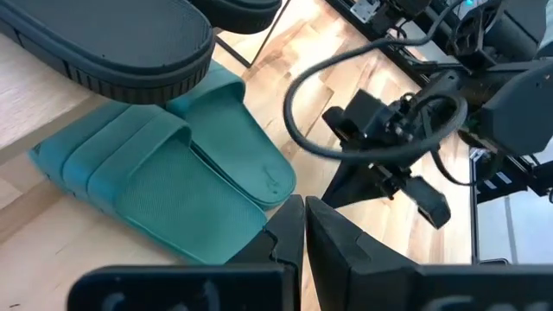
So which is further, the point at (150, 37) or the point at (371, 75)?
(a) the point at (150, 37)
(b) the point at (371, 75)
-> b
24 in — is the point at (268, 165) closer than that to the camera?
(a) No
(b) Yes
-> b
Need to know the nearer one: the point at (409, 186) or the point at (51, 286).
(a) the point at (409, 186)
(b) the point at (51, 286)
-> b
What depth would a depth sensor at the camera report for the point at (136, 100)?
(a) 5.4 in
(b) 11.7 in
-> a
